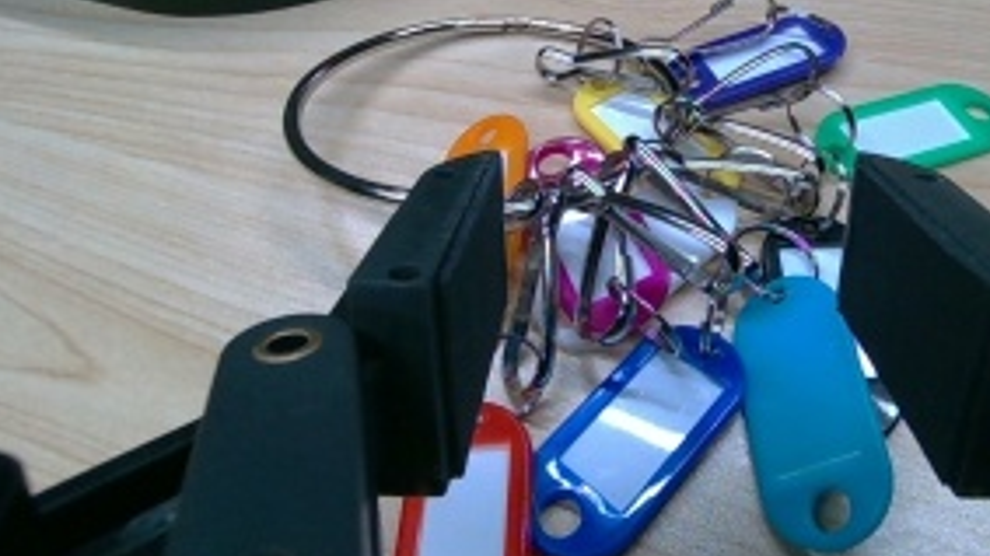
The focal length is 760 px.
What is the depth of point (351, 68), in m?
0.199
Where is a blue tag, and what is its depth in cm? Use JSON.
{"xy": [823, 473], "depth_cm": 11.9}
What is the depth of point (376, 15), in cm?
21.4
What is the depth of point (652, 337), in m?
0.139
